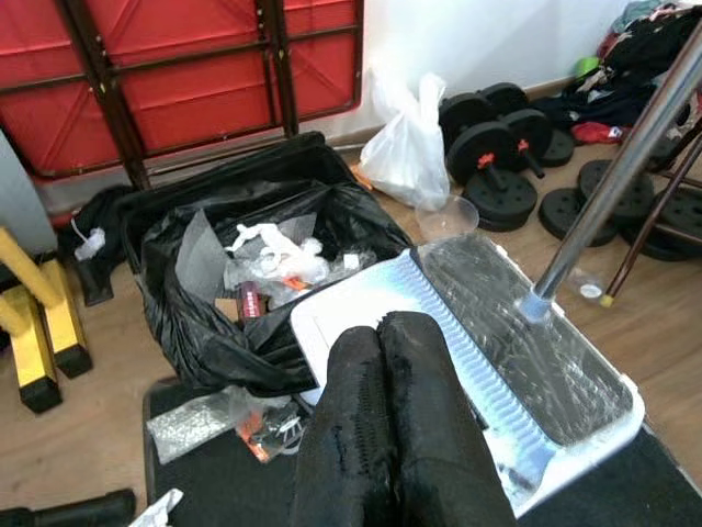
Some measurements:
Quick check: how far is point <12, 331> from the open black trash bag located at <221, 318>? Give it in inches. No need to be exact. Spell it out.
twenty-one inches
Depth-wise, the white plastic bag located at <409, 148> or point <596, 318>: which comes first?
point <596, 318>
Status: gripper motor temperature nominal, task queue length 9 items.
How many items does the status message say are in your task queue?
9 items
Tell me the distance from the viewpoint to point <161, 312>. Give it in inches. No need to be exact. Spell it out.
twenty-nine inches
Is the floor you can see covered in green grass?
No, it looks like wood
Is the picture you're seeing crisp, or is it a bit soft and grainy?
A bit soft and grainy
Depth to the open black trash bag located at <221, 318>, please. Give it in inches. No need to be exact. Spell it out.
thirty inches
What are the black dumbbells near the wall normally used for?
Strength training
